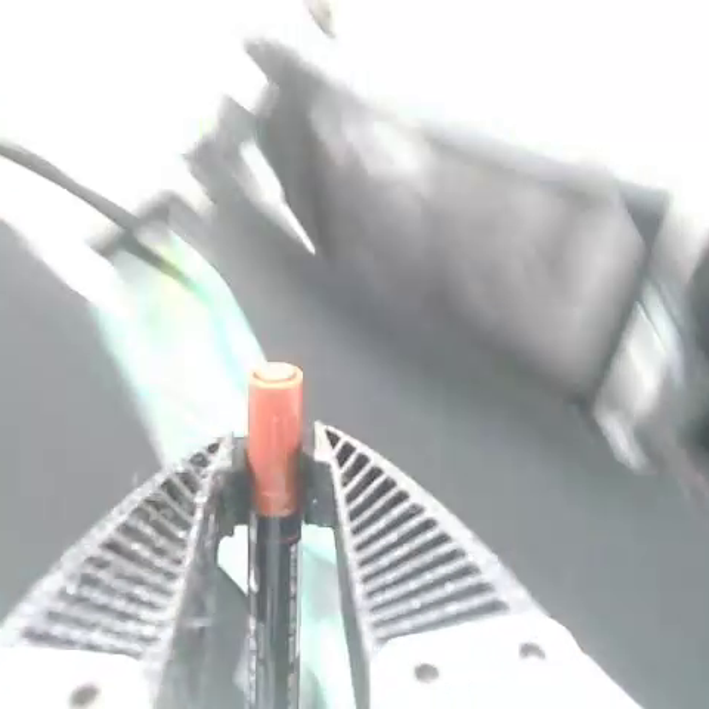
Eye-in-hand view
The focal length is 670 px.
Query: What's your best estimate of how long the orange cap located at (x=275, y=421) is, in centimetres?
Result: 2.9 centimeters or so.
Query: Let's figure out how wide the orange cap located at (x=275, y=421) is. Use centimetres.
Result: It measures about 1.0 centimeters.
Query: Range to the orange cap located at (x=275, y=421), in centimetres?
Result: It's about 12.4 centimeters away.
